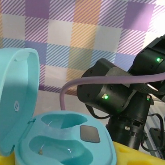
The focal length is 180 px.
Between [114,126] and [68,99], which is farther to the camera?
[68,99]

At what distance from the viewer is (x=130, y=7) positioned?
61.6cm

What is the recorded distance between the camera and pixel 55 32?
0.650 metres

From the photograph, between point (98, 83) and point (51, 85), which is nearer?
point (98, 83)

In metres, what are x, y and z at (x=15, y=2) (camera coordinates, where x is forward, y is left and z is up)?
(0.608, 0.237, 0.286)

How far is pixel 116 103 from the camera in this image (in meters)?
0.250

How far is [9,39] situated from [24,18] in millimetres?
104

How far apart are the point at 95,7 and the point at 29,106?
593 mm

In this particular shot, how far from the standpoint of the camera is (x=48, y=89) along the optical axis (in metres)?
0.744

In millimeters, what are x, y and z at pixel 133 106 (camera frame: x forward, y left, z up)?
(280, -78, -38)

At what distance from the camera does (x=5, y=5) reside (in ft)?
2.005

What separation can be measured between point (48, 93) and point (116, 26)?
0.344m

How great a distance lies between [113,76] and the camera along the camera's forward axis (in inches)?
9.28

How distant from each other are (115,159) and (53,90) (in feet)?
2.271

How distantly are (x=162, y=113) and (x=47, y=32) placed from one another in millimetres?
508

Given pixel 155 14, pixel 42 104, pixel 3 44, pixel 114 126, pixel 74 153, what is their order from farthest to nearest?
pixel 3 44
pixel 155 14
pixel 42 104
pixel 114 126
pixel 74 153

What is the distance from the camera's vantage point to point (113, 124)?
28.3 centimetres

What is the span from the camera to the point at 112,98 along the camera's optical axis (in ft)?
0.798

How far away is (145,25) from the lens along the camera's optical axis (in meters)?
0.640

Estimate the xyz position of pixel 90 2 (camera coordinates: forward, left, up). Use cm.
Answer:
(60.9, -2.5, 27.5)

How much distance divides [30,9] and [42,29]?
8.0cm

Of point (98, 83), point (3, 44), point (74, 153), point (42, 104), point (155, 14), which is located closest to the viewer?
point (74, 153)

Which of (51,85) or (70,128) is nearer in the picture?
(70,128)
